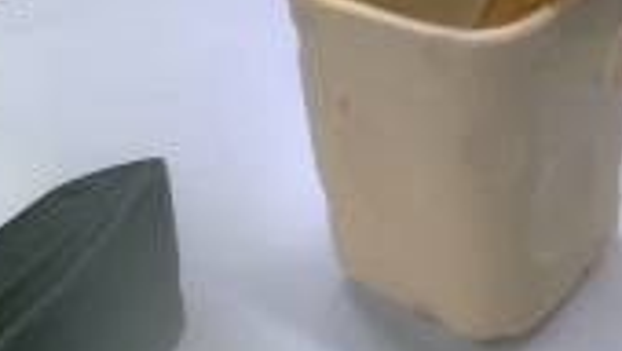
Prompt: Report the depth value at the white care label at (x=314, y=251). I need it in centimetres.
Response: no white care label in view

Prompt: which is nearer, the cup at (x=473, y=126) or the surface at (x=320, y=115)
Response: the cup at (x=473, y=126)

